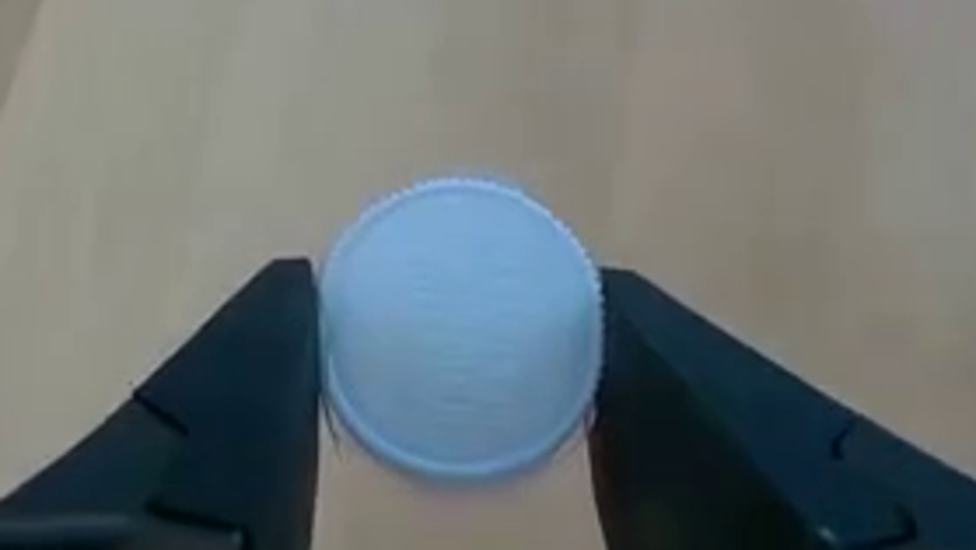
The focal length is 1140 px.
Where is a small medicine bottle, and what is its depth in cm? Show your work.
Pixel: (460, 324)
Endpoints: (461, 180), (461, 481)
Span in the image = 481 − 180 = 301 px
Physical span ≈ 2.7 cm
Distance from the camera = focal length × physical span / span in the image = 1140 × 2.7 / 301 = 10.2 cm
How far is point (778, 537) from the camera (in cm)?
6.4
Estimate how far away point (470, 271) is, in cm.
10.2
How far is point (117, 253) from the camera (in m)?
0.251
